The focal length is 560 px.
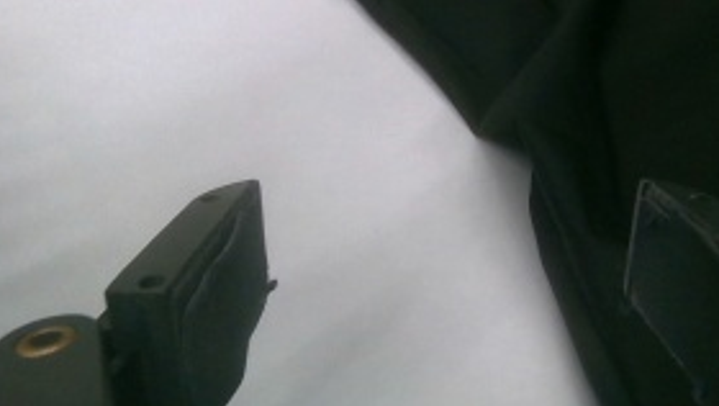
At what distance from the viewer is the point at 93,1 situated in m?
0.206

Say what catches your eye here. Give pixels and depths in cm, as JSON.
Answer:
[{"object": "trousers", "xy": [671, 42], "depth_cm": 21.4}]

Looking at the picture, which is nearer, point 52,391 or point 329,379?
point 52,391

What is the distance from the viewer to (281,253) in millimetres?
163

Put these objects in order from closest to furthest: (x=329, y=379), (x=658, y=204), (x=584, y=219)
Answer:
1. (x=658, y=204)
2. (x=329, y=379)
3. (x=584, y=219)

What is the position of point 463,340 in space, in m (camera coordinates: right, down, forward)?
(0.029, 0.038, 0.154)

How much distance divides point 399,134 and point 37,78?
0.395ft

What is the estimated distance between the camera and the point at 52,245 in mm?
159

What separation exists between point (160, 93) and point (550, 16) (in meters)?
0.151

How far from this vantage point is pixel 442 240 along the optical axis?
169 mm

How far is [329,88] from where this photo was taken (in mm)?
195

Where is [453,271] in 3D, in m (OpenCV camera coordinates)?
(0.028, 0.020, 0.164)

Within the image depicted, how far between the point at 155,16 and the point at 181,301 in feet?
0.545

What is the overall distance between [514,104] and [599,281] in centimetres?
6.7

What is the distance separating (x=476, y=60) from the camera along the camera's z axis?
0.655 ft

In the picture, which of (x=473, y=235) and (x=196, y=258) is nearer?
(x=196, y=258)

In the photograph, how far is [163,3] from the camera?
208 mm

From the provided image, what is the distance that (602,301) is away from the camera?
158 millimetres
